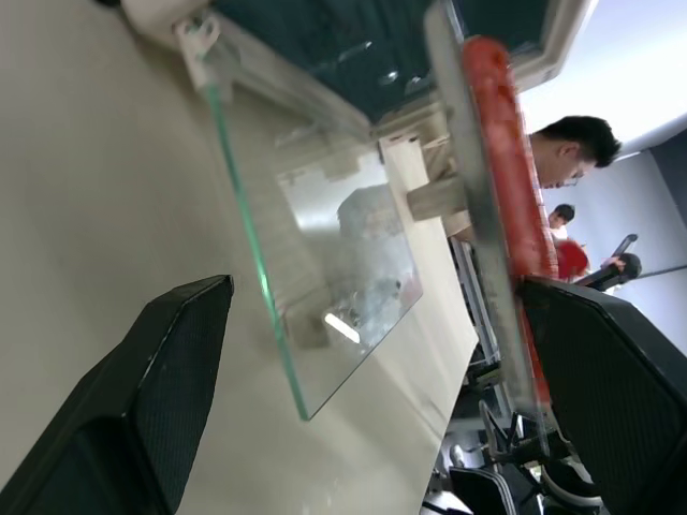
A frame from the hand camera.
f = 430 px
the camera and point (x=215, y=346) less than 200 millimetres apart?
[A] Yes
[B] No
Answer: [A]
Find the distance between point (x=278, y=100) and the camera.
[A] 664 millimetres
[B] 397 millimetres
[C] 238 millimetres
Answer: [C]
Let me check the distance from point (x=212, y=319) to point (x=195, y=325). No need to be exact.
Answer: 10 millimetres
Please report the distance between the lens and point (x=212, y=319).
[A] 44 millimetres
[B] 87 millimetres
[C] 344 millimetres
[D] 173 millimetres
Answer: [B]
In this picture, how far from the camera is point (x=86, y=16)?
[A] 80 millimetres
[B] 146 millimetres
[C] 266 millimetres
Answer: [B]
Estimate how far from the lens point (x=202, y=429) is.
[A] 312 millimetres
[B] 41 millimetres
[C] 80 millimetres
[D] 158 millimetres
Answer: [C]
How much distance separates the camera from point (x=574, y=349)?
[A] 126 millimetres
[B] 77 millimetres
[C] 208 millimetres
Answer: [B]
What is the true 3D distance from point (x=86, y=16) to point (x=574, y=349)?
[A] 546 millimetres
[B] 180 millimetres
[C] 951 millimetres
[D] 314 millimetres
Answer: [B]
